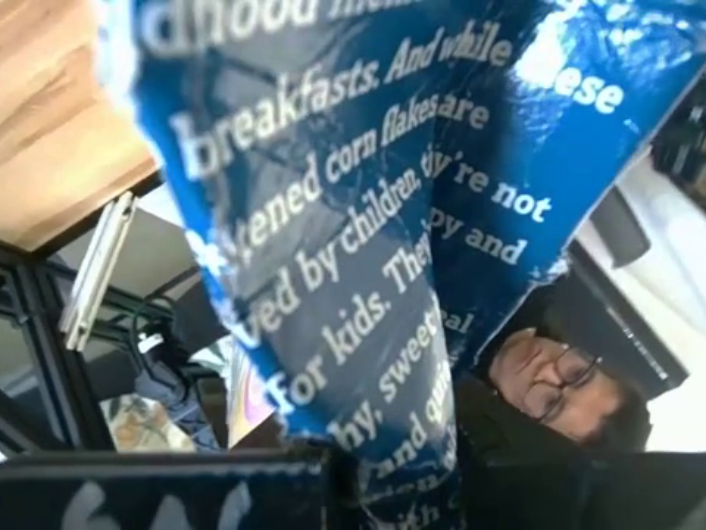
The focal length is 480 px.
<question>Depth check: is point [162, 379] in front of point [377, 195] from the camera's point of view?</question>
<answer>no</answer>
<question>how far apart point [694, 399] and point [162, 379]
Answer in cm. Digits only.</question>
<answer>318.3</answer>
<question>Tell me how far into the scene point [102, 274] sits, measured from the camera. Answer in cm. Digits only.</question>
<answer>42.9</answer>
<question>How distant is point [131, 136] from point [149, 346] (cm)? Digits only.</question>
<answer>33.6</answer>
